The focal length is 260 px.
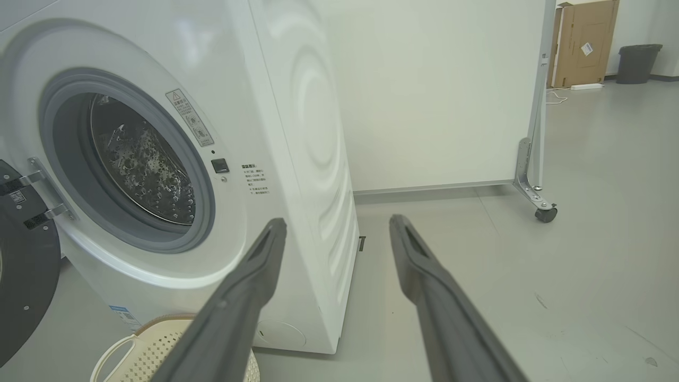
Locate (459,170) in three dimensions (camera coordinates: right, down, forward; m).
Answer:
(0.436, -0.072, 0.959)

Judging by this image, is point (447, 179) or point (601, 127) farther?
point (601, 127)

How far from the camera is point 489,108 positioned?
85.1 cm

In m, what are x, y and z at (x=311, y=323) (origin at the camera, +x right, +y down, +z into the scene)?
(-0.053, 0.251, 0.494)

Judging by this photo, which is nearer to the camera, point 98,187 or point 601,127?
point 98,187

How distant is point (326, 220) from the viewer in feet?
1.731

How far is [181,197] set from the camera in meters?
0.496

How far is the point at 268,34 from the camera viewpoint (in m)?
0.327

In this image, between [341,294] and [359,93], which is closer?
[341,294]

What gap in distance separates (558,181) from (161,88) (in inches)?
49.63

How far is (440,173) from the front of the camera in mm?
974

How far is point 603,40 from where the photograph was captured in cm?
218.6

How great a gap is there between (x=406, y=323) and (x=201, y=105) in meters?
0.592

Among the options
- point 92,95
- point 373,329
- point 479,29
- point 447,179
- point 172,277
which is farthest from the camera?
point 447,179

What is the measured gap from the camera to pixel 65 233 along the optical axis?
0.511 meters

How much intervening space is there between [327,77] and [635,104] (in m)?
2.192

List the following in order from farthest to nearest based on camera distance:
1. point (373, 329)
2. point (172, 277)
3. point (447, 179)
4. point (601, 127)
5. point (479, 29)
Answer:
point (601, 127), point (447, 179), point (479, 29), point (373, 329), point (172, 277)

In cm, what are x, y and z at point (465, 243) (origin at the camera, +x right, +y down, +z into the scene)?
(38.3, 16.4, 79.9)

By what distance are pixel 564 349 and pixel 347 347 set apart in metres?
0.424

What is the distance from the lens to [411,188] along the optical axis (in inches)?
40.04

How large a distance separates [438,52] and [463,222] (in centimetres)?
54.9

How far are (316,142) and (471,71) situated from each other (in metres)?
0.619

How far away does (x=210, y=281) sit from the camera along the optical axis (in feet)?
1.623
